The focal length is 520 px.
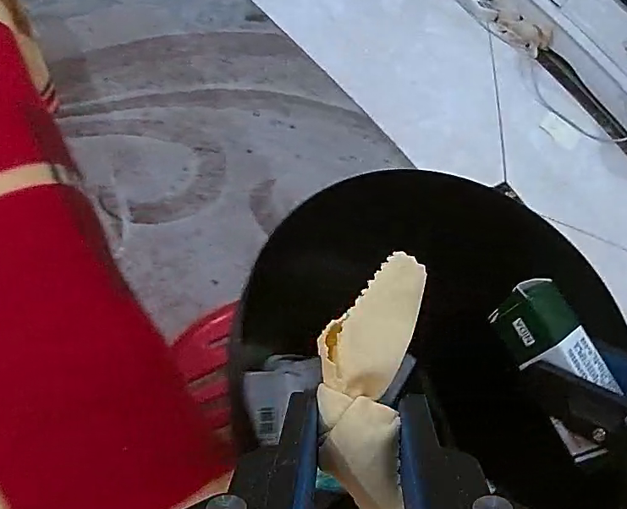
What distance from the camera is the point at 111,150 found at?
79.2 cm

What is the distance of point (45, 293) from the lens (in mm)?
163

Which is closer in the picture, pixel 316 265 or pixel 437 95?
pixel 316 265

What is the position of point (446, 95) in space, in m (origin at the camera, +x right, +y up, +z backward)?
(0.292, 0.360, -1.111)

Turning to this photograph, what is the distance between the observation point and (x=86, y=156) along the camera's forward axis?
77.3 cm

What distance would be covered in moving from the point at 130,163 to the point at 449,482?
2.605ft

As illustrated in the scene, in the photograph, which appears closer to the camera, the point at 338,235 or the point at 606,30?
the point at 338,235

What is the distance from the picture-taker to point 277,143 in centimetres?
88.9

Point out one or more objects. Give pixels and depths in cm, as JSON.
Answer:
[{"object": "black trash bin", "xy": [448, 209], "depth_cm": 26.9}, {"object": "grey rug", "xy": [195, 90], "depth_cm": 90.9}, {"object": "carton", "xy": [541, 327], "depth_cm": 16.6}, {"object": "yellow cloth", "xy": [372, 327], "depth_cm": 11.8}]

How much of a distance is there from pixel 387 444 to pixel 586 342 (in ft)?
0.335

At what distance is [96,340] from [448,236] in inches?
7.44

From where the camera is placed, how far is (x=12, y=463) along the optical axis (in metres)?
0.130

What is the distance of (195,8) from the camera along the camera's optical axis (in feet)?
3.459

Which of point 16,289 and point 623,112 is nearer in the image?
point 16,289

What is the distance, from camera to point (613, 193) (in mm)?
1113

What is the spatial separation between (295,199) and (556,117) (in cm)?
78.8

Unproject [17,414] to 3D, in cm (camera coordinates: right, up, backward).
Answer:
(-9.3, -4.8, -13.9)

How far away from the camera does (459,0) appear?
55.48 inches
